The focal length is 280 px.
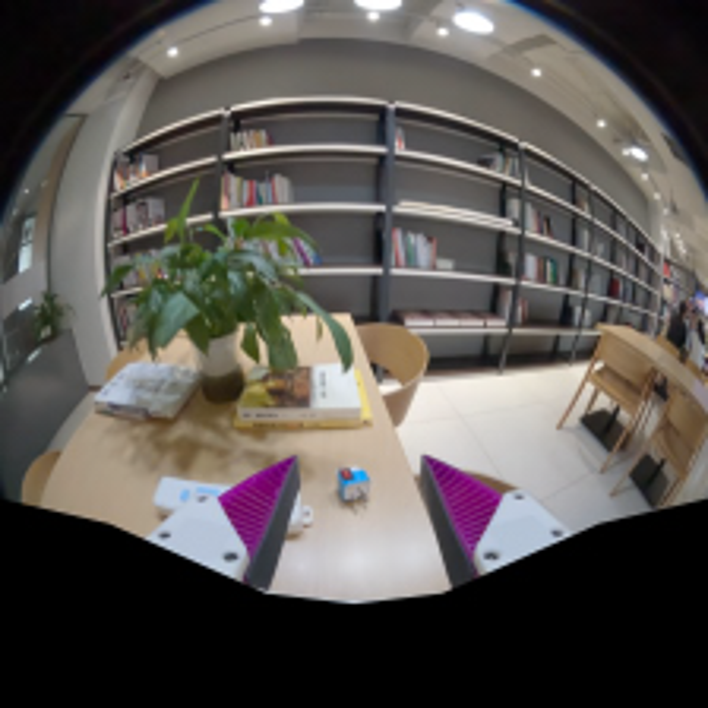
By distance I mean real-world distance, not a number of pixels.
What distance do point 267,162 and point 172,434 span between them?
1.924 m

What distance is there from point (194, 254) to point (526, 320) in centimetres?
264.6

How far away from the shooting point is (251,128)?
1.410 m

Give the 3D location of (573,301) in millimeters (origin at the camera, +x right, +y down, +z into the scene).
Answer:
(2489, -582, 2351)

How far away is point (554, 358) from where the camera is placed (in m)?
2.412

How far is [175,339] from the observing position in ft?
2.592

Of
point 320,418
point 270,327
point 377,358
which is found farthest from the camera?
point 377,358

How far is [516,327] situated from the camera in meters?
2.056

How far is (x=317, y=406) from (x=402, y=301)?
1830 mm

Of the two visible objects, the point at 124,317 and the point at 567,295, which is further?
the point at 567,295

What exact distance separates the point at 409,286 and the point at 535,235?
1.165 m

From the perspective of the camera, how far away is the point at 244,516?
0.091 meters

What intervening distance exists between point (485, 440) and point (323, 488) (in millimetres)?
1394

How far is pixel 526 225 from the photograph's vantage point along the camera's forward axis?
5.706 ft

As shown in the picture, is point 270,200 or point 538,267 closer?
point 270,200

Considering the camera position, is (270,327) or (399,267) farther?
(399,267)

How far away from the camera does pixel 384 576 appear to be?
21.5cm

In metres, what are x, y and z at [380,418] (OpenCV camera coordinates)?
(0.046, 0.115, 0.474)

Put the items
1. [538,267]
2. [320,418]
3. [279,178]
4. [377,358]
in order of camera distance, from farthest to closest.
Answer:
1. [538,267]
2. [279,178]
3. [377,358]
4. [320,418]

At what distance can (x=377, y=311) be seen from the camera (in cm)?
204.5

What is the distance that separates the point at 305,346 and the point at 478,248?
191.1 cm

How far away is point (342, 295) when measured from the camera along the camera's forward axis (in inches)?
80.96

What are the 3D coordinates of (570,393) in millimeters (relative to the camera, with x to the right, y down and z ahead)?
(1861, 349, 1815)
